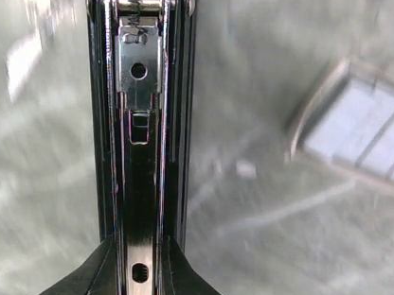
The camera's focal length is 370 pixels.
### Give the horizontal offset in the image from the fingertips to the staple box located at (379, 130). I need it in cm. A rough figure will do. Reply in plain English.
Around 8 cm right.

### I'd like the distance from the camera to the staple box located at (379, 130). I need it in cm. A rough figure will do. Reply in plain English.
I'd estimate 12 cm.

